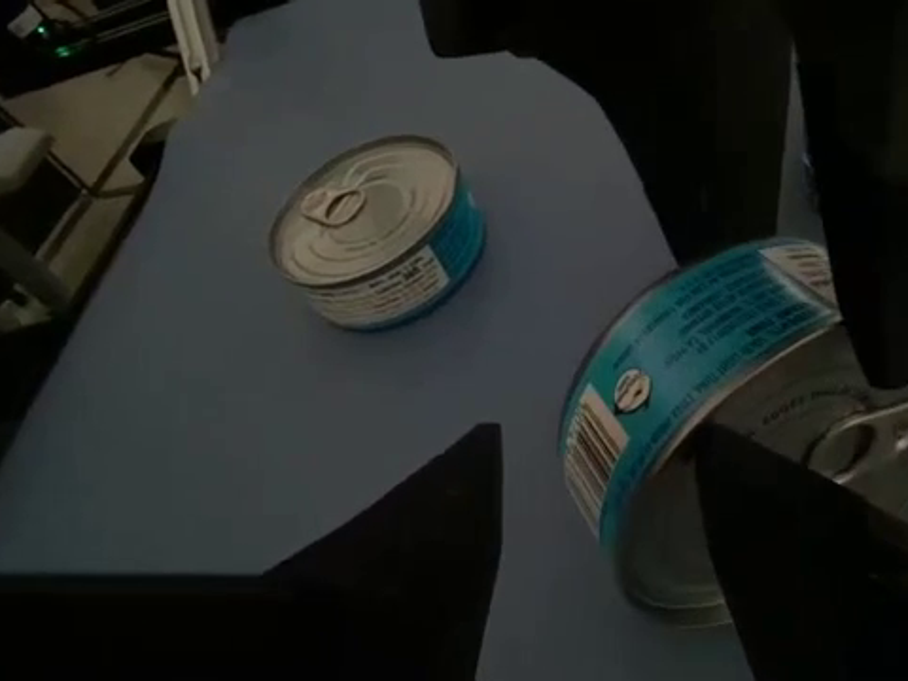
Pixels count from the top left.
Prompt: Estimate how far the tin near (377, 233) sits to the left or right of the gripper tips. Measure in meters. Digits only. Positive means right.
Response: -0.074

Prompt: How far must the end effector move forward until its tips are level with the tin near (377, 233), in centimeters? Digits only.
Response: 14.3

